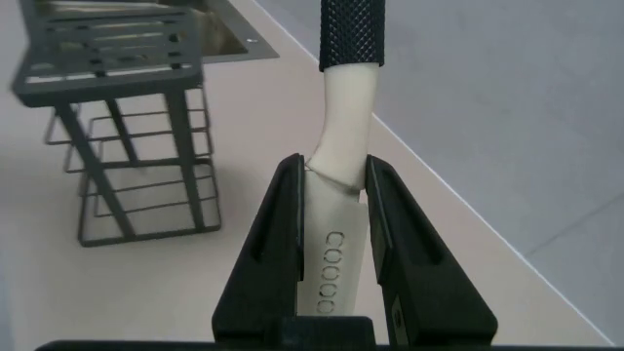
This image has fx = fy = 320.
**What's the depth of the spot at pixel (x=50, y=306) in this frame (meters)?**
About 0.319 m.

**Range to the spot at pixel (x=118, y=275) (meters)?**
Somewhere near 0.353 m.

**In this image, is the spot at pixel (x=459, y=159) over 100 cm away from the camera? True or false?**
False.

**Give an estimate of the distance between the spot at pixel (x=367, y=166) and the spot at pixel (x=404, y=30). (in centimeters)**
About 50.2 cm, straight-line.

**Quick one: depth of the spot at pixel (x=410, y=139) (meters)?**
0.584 m or so.

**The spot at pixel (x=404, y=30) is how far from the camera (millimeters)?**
The camera is 540 mm from the spot at pixel (x=404, y=30).

